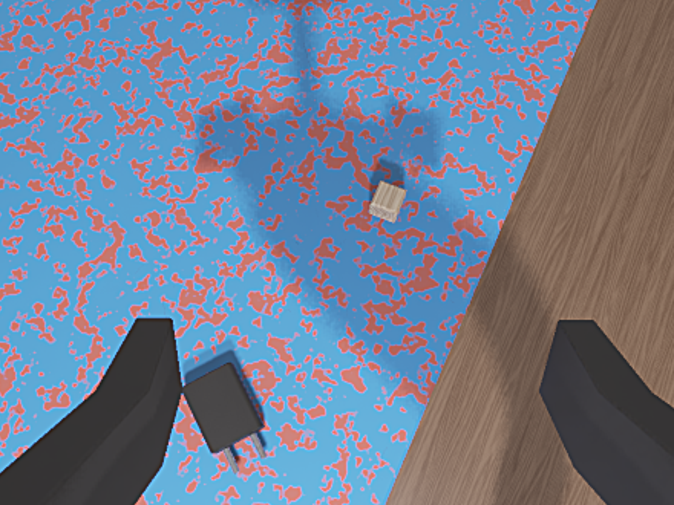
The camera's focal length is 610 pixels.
The distance separating the charger at x=224, y=410 and the cube at x=386, y=201 is roughly 174 mm.
For the surface at x=281, y=140 versus the charger at x=224, y=410, the deeper object is the surface at x=281, y=140.
The image puts the cube at x=386, y=201 at a depth of 417 mm.
Looking at the surface at x=570, y=54 and the surface at x=516, y=329, what sits nearer the lens is the surface at x=570, y=54.
From where the picture was taken, the surface at x=328, y=369 is about 400 mm away.
The surface at x=305, y=438 is at a depth of 386 mm.
The camera is separated from the surface at x=137, y=192 by 440 mm.
From the viewpoint of this photo, the surface at x=290, y=3 is 490 mm away.
